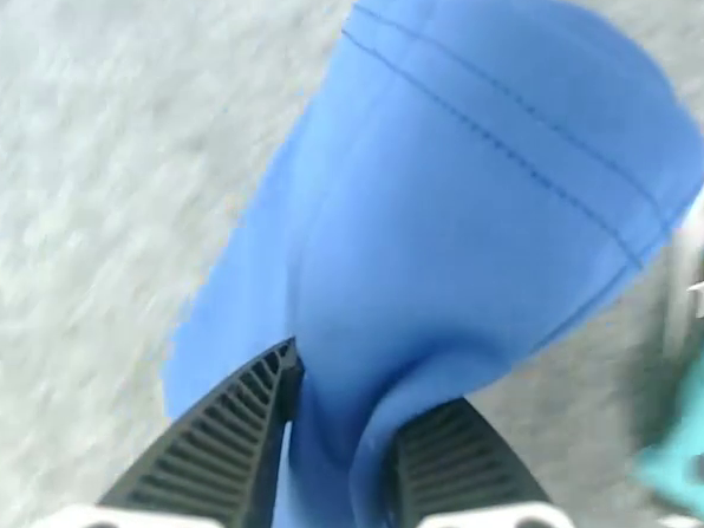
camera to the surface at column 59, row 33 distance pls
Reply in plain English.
The surface at column 59, row 33 lies at roughly 27.7cm from the camera.

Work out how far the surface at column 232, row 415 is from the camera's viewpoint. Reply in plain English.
In this image, the depth of the surface at column 232, row 415 is roughly 10.2cm.

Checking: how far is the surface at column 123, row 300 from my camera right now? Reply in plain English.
The surface at column 123, row 300 has a depth from the camera of 25.8cm.

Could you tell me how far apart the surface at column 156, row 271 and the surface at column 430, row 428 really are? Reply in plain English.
From the surface at column 156, row 271 to the surface at column 430, row 428 it is 19.3cm.

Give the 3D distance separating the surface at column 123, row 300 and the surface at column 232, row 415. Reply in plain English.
Measured in 3D, the distance from the surface at column 123, row 300 to the surface at column 232, row 415 is 17.8cm.

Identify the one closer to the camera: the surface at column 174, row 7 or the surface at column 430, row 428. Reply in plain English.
For the surface at column 174, row 7 versus the surface at column 430, row 428, closer to the camera is the surface at column 430, row 428.

